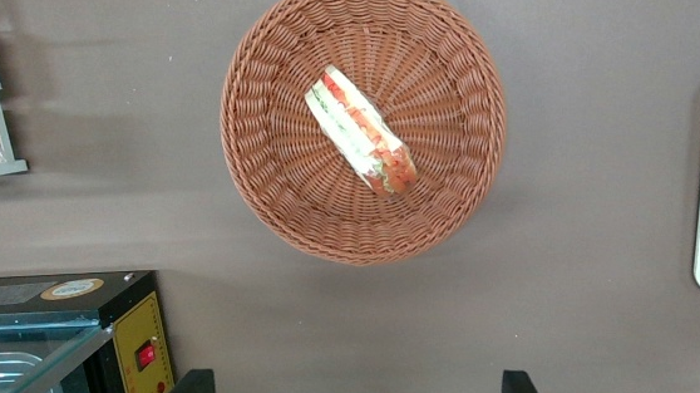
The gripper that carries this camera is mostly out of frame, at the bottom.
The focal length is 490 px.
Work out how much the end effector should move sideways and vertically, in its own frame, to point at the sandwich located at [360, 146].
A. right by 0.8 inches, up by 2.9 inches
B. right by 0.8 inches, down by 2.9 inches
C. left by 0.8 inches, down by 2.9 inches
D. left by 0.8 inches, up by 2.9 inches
D
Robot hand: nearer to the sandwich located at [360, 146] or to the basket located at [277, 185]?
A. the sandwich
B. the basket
A
